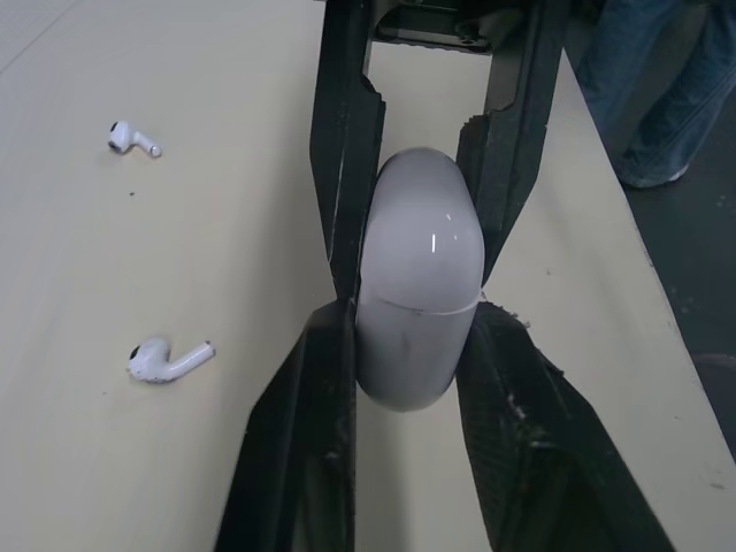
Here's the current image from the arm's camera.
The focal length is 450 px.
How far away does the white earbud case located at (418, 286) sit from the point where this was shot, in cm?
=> 7.0 cm
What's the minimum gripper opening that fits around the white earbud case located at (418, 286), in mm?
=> 19 mm
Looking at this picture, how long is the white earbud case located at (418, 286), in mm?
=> 51 mm
